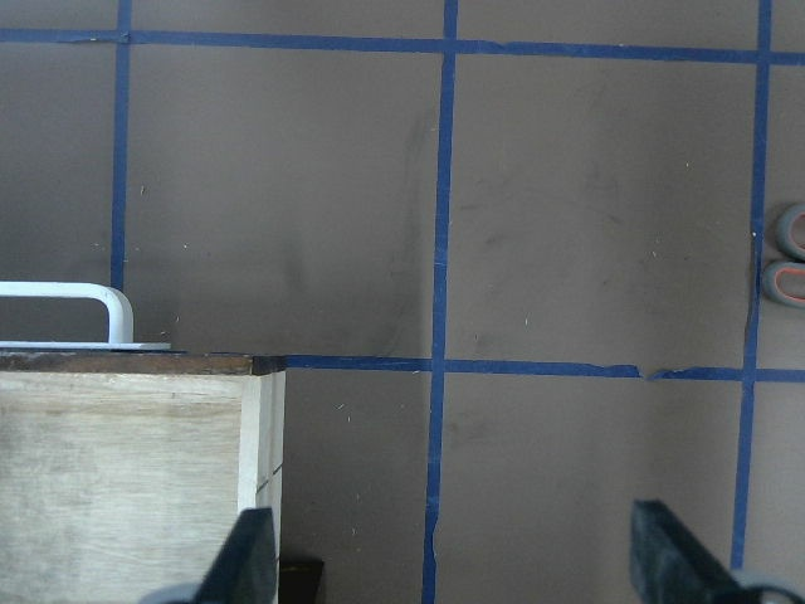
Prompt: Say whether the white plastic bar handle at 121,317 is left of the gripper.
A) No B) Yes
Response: B

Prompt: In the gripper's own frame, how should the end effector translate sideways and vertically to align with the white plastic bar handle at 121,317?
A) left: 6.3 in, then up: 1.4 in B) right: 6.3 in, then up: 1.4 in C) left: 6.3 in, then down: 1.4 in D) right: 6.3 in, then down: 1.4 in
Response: A

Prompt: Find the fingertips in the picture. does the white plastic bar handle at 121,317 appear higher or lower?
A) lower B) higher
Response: B

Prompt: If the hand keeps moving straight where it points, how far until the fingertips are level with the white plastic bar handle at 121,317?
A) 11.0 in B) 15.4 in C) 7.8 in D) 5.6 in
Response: D

